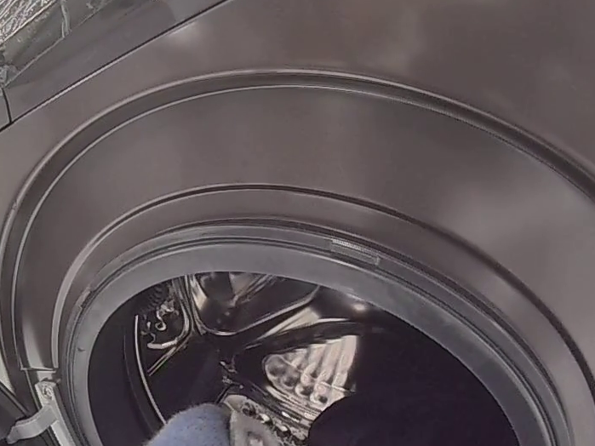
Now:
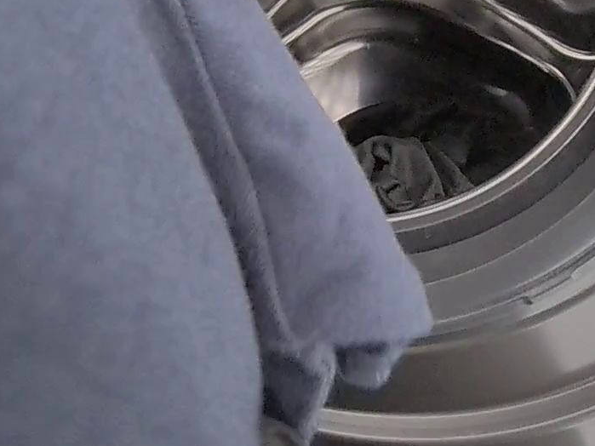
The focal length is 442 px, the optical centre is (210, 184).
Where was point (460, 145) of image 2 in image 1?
[421, 443]
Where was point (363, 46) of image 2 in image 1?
[358, 337]
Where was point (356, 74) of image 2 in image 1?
[352, 355]
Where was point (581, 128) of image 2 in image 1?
out of view
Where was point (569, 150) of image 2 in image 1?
out of view
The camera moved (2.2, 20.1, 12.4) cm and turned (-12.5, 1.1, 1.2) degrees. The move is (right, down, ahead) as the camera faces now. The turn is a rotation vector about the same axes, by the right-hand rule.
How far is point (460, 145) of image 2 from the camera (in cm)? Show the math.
Match in image 1: (421, 443)
Lens distortion: too large to triangulate
Estimated depth ~ 29.9 cm
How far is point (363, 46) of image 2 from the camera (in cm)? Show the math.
Match in image 1: (358, 337)
Lens distortion: too large to triangulate
Estimated depth ~ 40.5 cm
